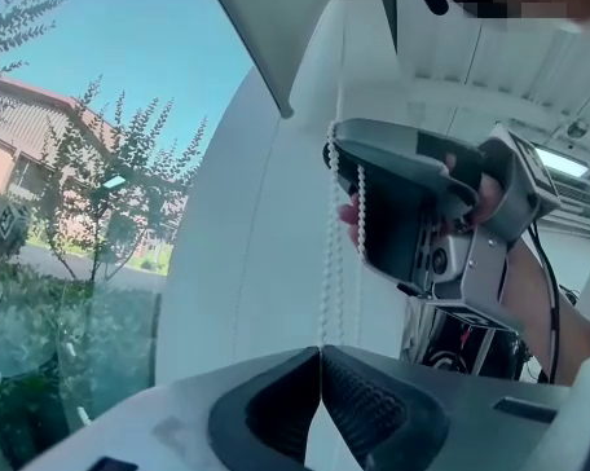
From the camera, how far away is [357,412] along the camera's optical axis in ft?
0.211

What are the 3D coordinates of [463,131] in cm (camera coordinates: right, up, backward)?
(155.2, 103.0, -134.9)

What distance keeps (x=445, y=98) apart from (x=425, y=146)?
1711mm

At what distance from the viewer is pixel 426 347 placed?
467 mm

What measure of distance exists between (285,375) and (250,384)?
0.64 inches

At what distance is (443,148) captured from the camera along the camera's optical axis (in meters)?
0.094

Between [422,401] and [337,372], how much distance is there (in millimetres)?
46

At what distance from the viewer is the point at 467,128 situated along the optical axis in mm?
1306

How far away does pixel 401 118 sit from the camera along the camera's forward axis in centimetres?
130.0

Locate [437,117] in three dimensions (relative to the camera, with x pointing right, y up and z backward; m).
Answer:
(1.241, 1.097, -1.351)

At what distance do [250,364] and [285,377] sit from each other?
0.061 feet

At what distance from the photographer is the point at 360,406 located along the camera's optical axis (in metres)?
0.063

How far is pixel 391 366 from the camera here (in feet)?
0.215

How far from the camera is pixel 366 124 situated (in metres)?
0.110

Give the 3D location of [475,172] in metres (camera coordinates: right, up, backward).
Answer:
(0.107, 0.041, -0.088)

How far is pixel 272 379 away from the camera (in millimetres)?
67

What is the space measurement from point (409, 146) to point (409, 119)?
78.33 inches
